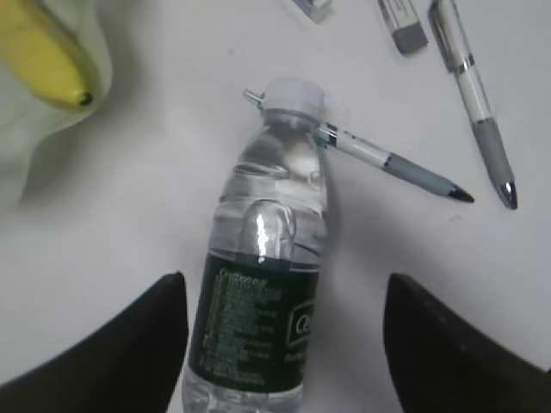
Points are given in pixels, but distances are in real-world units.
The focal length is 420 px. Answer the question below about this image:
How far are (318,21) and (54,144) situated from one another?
0.569ft

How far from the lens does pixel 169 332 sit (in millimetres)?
103

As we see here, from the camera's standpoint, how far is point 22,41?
20.0cm

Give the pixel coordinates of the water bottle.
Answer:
[266, 284]

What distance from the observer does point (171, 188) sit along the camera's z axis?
25.0cm

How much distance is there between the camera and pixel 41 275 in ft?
0.819

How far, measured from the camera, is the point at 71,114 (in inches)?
7.96

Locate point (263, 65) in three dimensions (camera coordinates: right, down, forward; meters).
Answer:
(-0.007, -0.075, 0.253)

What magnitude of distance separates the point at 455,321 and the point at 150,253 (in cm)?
19.3

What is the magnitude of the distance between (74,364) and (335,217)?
187 millimetres

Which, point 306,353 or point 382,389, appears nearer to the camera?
point 306,353

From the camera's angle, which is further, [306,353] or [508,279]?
[508,279]

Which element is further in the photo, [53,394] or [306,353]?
[306,353]

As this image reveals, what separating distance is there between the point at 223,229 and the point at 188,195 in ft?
0.180

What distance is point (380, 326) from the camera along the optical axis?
0.799 ft

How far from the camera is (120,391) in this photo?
76 millimetres

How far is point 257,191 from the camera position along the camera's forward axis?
20.0cm

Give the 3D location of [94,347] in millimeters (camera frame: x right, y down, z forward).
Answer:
(-34, 29, 80)
